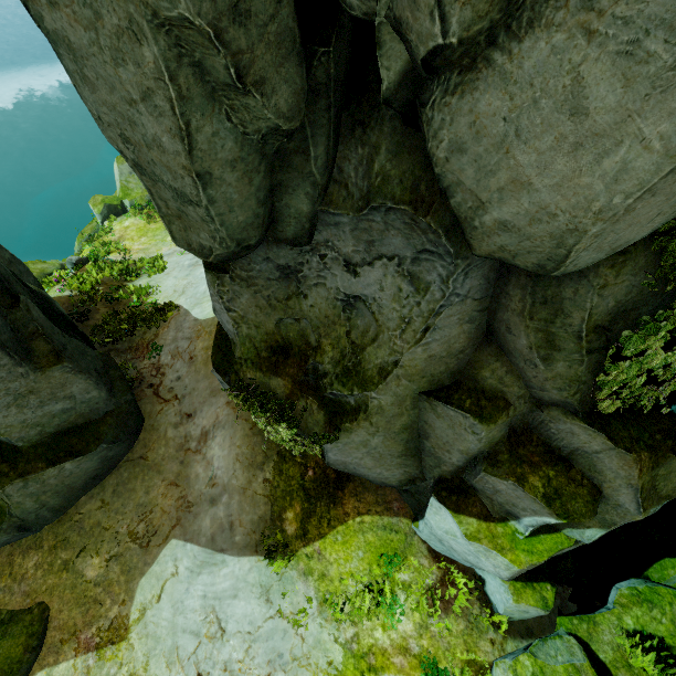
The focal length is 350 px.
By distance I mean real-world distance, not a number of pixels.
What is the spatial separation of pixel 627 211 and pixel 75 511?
41.9 feet

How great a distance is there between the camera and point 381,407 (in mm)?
6233

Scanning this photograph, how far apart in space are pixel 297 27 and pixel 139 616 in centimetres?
1139

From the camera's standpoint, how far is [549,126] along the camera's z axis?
2.69m

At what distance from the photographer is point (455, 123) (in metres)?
3.04

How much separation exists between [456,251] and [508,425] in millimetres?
3097

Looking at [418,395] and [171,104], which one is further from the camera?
[418,395]

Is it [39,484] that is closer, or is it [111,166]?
[39,484]

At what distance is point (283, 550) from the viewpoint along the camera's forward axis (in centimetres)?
835

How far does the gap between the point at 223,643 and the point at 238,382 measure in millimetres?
6324

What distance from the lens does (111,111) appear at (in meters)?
3.21

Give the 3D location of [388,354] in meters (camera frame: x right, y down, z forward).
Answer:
(0.83, 0.27, 5.84)

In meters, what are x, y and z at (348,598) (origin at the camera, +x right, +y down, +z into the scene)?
(0.24, 5.90, 7.94)

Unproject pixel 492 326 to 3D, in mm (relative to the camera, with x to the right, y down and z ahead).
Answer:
(2316, -170, 5349)

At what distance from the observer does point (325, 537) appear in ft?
26.1

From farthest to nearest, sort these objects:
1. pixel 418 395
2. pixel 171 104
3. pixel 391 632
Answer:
pixel 391 632, pixel 418 395, pixel 171 104

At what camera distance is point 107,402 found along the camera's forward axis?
9.61 m

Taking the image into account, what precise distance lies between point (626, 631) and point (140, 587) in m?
11.2

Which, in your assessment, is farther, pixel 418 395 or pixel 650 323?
pixel 418 395

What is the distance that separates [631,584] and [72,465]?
45.7 ft

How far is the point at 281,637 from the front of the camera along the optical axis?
8.10 m

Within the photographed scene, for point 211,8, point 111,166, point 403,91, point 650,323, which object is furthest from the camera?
point 111,166

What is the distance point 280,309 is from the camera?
6307 millimetres
